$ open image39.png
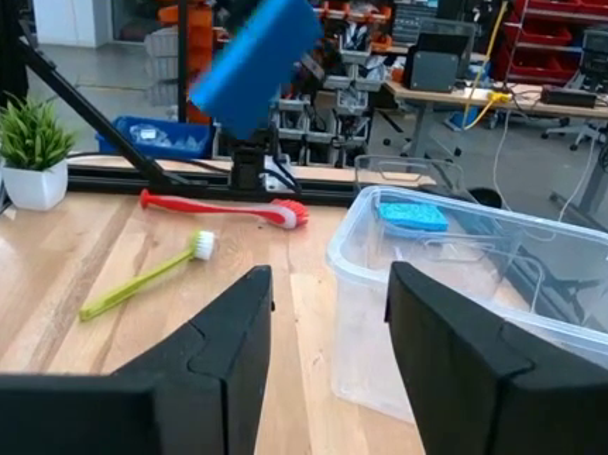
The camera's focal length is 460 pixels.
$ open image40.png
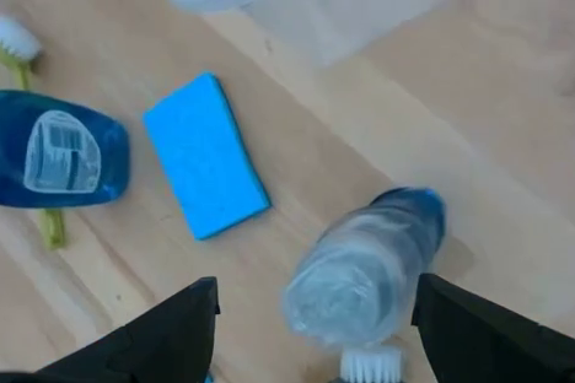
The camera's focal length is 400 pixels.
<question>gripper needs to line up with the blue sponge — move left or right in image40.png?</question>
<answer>Left</answer>
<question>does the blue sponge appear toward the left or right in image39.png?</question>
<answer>Right</answer>
